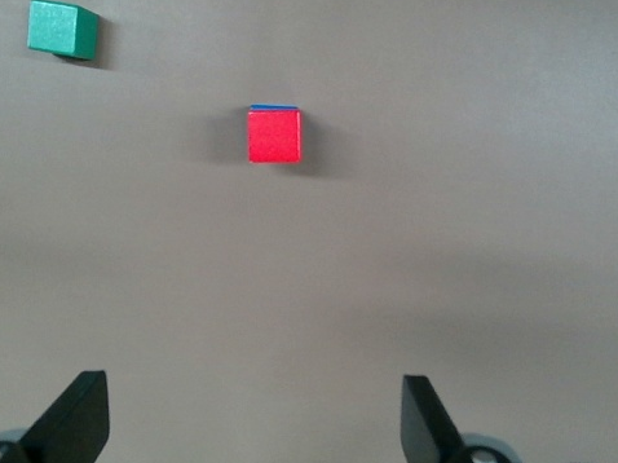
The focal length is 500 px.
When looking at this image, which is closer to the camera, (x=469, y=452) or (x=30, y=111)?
(x=469, y=452)

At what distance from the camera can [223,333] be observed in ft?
2.028

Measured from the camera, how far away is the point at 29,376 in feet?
2.059

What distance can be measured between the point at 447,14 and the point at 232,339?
17.74 inches

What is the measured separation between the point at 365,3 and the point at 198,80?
201mm

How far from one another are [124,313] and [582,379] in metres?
0.574

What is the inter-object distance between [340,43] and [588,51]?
0.274m

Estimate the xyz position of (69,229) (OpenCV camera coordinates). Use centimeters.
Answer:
(-28.5, -0.2, 58.3)

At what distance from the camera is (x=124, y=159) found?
0.565 m

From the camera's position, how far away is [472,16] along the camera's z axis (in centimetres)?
53.5

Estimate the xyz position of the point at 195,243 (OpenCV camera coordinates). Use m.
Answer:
(-0.134, 0.014, 0.590)

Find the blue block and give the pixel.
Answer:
[273, 107]

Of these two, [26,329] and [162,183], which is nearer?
[162,183]

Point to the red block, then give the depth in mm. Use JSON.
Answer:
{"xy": [273, 135], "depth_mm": 465}

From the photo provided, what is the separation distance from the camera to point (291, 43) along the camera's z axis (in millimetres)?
538

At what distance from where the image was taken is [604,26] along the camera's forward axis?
0.541 meters

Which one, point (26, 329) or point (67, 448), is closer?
point (67, 448)

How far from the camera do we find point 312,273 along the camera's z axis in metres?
0.602

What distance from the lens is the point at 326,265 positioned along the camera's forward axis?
60.0 cm
